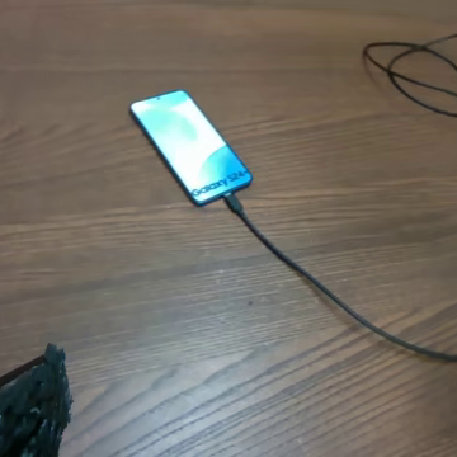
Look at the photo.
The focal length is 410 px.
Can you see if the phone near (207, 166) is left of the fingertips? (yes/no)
Yes.
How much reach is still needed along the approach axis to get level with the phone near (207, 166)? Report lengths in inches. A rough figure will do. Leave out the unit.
14
